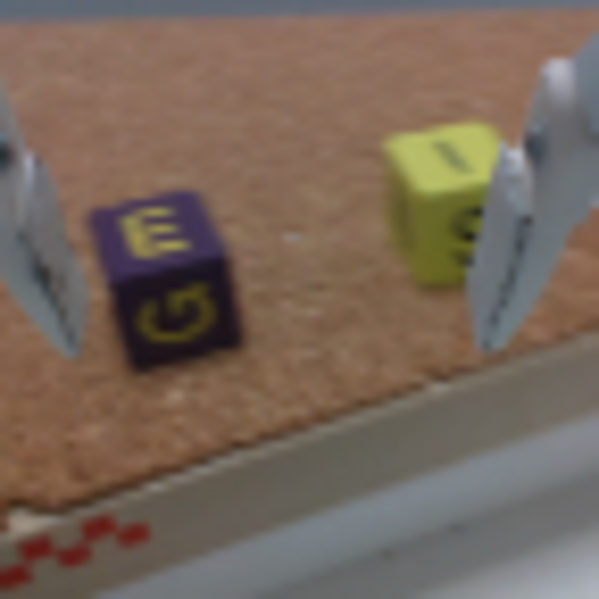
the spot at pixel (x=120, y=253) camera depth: 24 centimetres
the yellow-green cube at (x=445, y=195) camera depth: 26 centimetres
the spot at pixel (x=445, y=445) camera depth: 26 centimetres
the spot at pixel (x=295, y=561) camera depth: 31 centimetres
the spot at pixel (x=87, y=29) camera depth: 44 centimetres
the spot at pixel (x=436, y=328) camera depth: 26 centimetres
